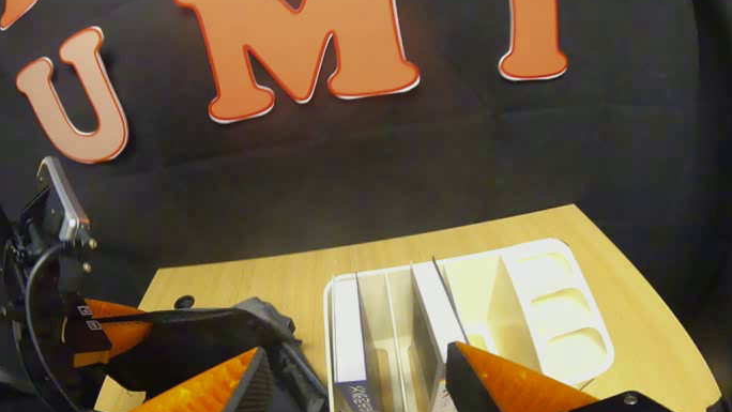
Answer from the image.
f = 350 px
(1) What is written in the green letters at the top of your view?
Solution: The letters are orange, not green, and the ones in clear view include a U and an M.
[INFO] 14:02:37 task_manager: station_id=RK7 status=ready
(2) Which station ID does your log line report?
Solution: The log line reports the station ID as RK7.
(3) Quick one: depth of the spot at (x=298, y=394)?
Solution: 0.411 meters
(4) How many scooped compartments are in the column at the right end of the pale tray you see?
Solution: Three compartments
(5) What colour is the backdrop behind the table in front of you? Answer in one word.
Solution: Black
